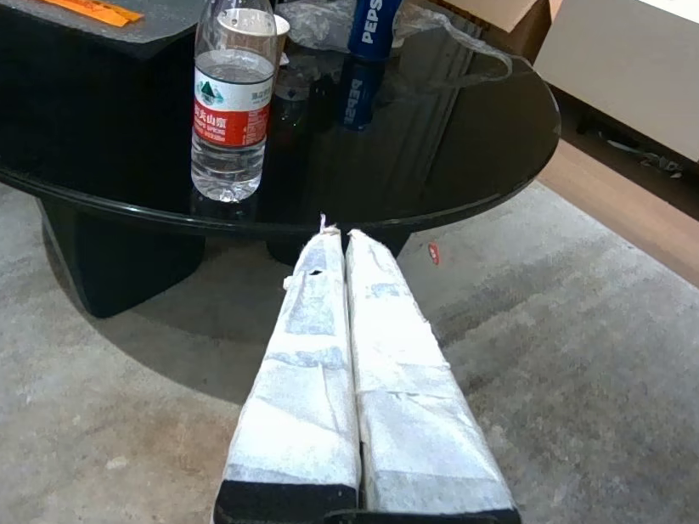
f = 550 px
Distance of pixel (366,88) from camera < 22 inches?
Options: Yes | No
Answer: No
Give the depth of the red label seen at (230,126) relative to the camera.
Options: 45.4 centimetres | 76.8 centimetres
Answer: 45.4 centimetres
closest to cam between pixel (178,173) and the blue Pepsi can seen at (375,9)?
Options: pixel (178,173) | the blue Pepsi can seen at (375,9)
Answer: pixel (178,173)
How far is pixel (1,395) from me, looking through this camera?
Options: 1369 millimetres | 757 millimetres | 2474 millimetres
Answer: 757 millimetres
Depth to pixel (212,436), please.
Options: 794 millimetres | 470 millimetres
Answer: 794 millimetres
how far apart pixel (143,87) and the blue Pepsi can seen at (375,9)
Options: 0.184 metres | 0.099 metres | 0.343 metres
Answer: 0.343 metres
